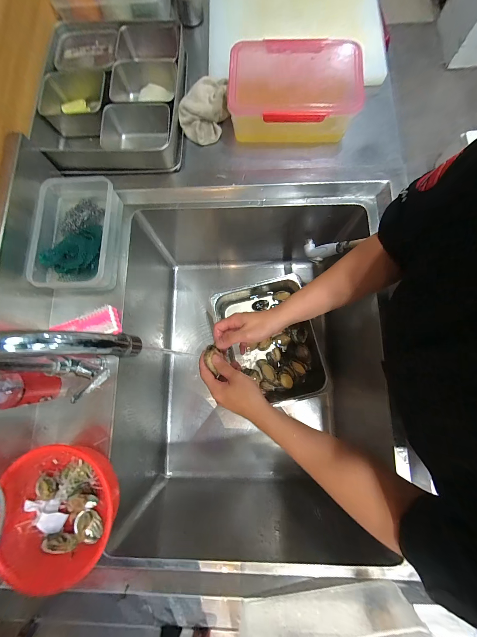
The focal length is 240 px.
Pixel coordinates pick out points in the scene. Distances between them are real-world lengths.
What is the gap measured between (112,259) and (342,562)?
2.249 feet

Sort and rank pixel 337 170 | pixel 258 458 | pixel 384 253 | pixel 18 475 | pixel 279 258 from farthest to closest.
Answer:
1. pixel 279 258
2. pixel 258 458
3. pixel 337 170
4. pixel 18 475
5. pixel 384 253

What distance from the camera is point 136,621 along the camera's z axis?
377 mm

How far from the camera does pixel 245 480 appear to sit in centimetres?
68.2

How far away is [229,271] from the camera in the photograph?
31.97 inches

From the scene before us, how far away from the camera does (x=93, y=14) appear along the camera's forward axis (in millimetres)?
556

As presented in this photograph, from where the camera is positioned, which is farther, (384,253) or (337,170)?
(337,170)

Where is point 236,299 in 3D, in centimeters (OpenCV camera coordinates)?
(-0.6, -6.0, 76.8)

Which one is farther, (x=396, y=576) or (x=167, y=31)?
(x=167, y=31)

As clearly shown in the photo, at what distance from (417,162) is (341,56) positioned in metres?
1.408

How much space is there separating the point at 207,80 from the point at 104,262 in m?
0.456

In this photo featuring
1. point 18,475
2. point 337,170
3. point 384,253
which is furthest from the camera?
point 337,170

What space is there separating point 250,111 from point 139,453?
2.789 ft

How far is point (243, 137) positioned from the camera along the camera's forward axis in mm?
534

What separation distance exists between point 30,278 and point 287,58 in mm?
663

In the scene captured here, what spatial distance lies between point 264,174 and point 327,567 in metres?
0.725

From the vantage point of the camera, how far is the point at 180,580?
1.274 ft

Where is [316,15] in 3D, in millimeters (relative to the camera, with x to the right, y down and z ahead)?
(251, -971, 776)

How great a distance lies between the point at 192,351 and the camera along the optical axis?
759 millimetres

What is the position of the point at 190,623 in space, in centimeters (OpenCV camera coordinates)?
(-7.3, 46.4, 36.9)

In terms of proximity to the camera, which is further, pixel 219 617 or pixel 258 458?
pixel 258 458

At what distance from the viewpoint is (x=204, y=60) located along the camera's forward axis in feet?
2.266

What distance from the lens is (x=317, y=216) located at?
1.828 feet
